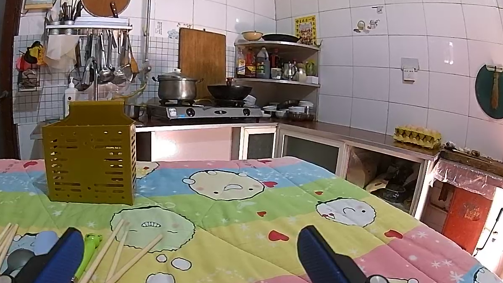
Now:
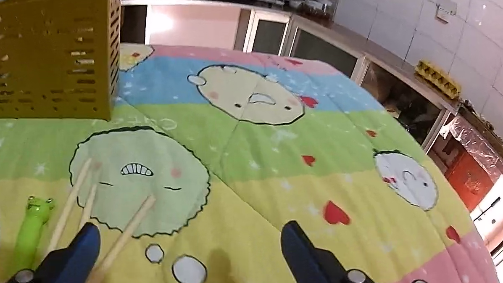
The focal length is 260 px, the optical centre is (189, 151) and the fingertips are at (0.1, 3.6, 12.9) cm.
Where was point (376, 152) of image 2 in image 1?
[320, 202]
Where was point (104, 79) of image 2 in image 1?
[128, 178]
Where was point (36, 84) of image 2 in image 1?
[84, 179]
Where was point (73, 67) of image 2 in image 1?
[109, 170]
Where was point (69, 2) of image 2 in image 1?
[107, 129]
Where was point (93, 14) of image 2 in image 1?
[120, 137]
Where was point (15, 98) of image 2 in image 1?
[68, 188]
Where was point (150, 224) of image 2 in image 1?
[159, 247]
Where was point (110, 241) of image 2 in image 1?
[135, 252]
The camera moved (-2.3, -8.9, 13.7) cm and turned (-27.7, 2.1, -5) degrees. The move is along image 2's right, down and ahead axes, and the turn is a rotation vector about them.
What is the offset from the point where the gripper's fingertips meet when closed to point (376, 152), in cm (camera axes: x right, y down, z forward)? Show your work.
In image 1: (320, 202)
Lens distortion: too large to triangulate
Depth ≈ 25.1 cm
Right of the camera ≈ 22.3 cm
Down from the camera ≈ 0.1 cm
Offset = (right, down, depth) - fingertips = (22.3, 0.1, 25.1) - (0.1, 3.6, 12.9) = (22.2, -3.5, 12.2) cm
Between the fingers? no
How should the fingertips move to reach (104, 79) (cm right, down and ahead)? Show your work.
In image 1: (128, 178)
Lens distortion: too large to triangulate
Depth ≈ 23.4 cm
Right of the camera ≈ -8.2 cm
Down from the camera ≈ -7.0 cm
Offset = (right, down, depth) - fingertips = (-8.2, -7.0, 23.4) - (0.1, 3.6, 12.9) = (-8.3, -10.6, 10.5) cm
Between the fingers? no
